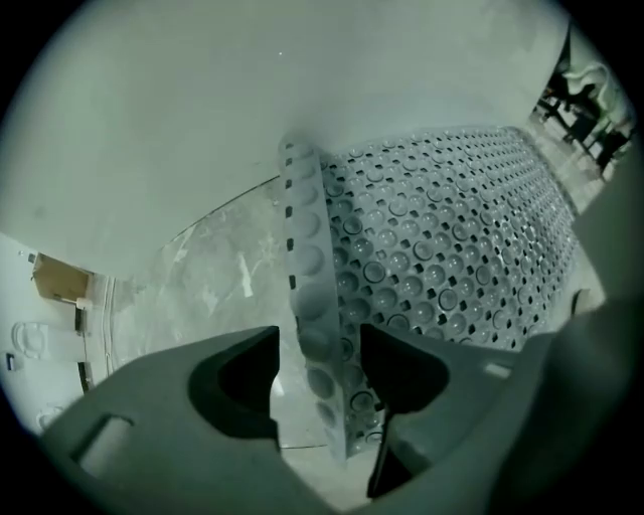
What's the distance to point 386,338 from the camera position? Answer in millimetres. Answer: Maybe 65 mm.
